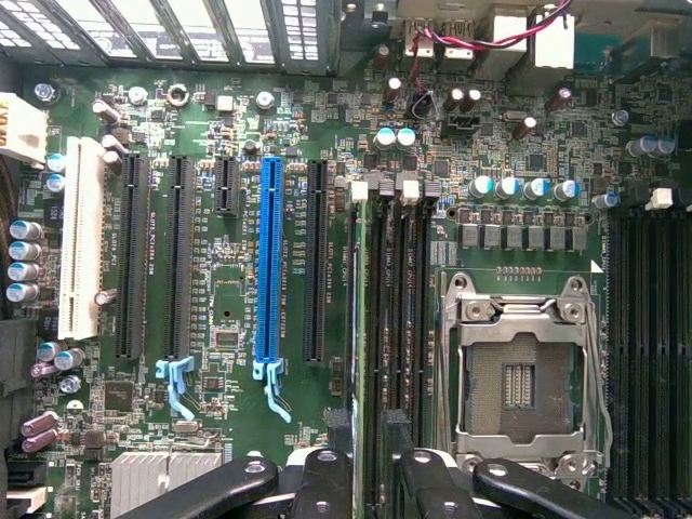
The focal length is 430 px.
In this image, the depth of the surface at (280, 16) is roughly 15.7 cm.
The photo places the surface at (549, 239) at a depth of 19.9 cm.
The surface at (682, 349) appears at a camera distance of 20.3 cm.
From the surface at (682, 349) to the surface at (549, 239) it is 8.5 cm.
